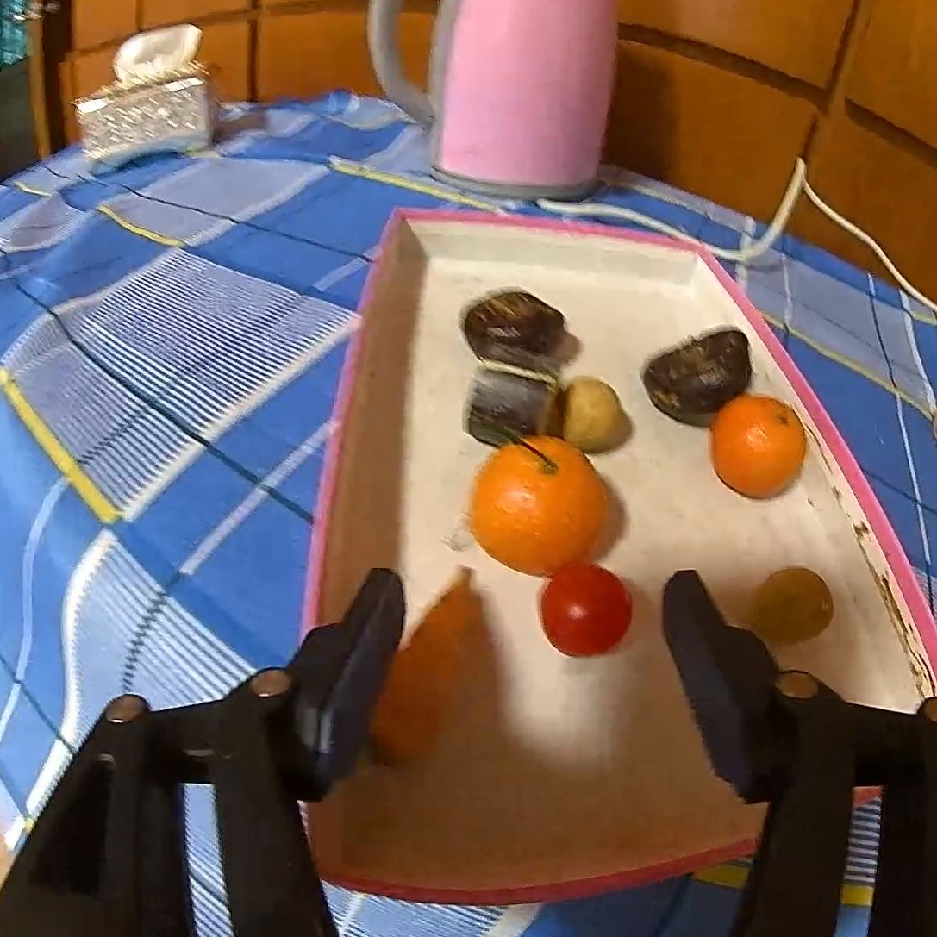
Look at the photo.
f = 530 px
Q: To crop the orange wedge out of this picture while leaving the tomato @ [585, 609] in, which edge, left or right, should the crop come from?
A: left
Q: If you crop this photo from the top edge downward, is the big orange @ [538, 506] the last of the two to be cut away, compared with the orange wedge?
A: no
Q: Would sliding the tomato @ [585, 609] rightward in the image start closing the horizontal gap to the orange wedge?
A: no
